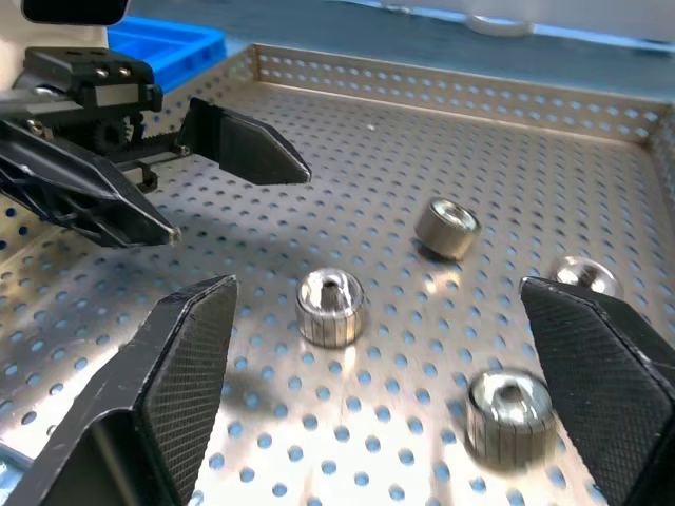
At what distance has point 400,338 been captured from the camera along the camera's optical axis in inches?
8.60

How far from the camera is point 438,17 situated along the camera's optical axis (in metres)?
0.611

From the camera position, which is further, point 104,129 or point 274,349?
point 274,349

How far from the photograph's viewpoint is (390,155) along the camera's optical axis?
0.348 m

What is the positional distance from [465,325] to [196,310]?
7.06 inches

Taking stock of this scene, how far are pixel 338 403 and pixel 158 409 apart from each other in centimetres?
14.2

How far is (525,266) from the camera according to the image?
0.256 m

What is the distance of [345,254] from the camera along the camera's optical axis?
26.3cm

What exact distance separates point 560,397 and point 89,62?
189 mm

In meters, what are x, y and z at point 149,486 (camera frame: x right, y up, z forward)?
(-0.027, -0.034, 0.061)

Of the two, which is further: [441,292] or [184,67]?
[184,67]

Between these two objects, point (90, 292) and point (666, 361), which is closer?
point (666, 361)

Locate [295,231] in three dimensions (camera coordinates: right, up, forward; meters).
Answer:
(-0.024, 0.016, 0.280)

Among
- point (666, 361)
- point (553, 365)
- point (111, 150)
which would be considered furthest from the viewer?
point (111, 150)

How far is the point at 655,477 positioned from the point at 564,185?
30.2 cm

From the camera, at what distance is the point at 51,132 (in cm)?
14.5

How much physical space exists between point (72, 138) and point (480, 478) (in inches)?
8.47

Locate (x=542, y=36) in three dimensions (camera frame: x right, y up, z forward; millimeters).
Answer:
(285, 298, 552)

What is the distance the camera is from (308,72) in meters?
0.432

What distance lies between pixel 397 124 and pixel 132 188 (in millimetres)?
300

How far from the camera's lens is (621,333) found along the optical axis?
70mm

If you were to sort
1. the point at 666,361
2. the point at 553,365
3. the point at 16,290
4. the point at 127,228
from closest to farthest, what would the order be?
the point at 666,361 → the point at 553,365 → the point at 127,228 → the point at 16,290

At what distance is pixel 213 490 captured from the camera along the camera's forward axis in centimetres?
16.3
